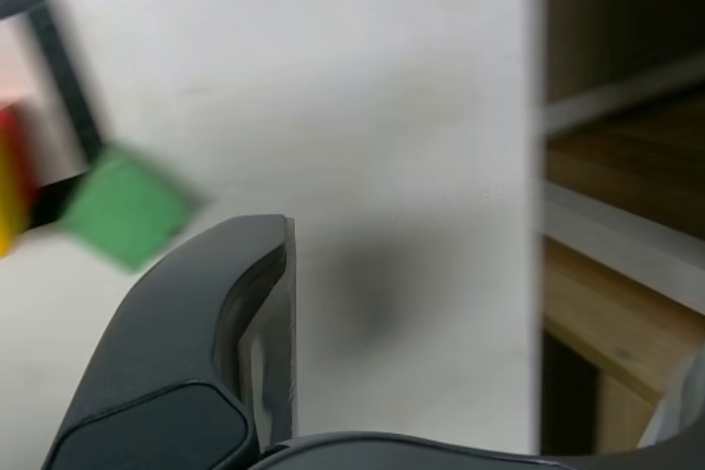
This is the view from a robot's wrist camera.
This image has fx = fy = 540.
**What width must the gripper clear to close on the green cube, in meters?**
Just about 0.046 m.

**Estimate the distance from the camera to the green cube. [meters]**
About 0.242 m from the camera.

